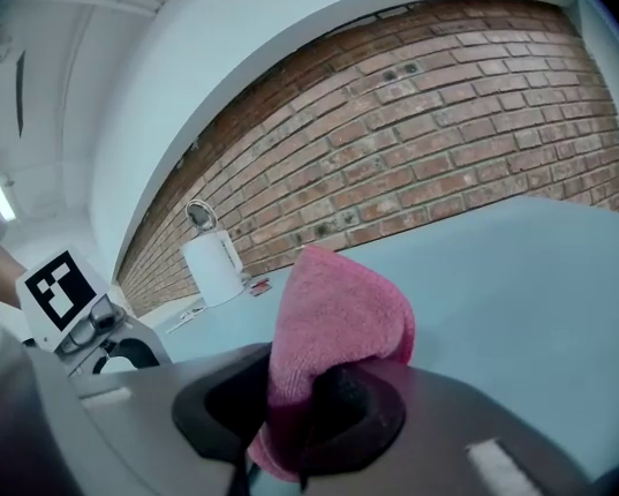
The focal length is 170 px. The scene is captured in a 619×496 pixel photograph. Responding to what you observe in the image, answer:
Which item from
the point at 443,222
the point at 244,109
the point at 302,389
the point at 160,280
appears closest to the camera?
the point at 302,389

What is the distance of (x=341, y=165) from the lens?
1.581 feet

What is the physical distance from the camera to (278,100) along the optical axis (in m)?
0.48

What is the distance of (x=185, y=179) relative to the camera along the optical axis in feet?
2.39

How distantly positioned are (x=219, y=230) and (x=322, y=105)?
0.62 metres

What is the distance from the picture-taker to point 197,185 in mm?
705

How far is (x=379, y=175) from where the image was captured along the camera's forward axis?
17.86 inches

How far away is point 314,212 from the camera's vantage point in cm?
54.8

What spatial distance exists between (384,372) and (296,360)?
40mm

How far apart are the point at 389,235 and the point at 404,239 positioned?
0.09m

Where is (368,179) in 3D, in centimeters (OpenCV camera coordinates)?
(16.6, -19.2, 46.7)

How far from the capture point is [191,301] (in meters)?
0.75

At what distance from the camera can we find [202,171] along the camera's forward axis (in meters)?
0.67

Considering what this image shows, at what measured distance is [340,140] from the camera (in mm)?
463

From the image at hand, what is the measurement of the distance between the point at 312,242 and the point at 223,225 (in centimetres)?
41.8

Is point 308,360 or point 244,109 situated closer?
point 308,360

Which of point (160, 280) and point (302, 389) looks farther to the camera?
point (160, 280)

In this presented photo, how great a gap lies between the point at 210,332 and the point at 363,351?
1.097ft

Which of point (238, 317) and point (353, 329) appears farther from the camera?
point (238, 317)

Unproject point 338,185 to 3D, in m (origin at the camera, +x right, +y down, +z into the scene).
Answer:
(0.086, -0.185, 0.500)

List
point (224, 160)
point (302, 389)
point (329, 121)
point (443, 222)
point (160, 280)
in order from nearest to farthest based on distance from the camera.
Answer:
point (302, 389), point (443, 222), point (329, 121), point (224, 160), point (160, 280)

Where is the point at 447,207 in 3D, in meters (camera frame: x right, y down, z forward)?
(0.374, -0.113, 0.406)

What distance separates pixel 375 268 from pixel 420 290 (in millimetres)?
123
